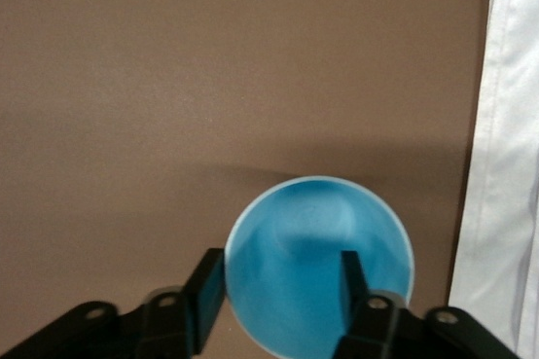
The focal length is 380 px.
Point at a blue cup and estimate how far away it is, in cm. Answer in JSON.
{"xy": [288, 239], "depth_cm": 21.1}
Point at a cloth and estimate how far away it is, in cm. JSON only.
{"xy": [534, 267], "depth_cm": 23.1}
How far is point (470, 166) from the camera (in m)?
0.232
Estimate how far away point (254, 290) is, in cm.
17.0
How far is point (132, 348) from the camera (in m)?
0.104
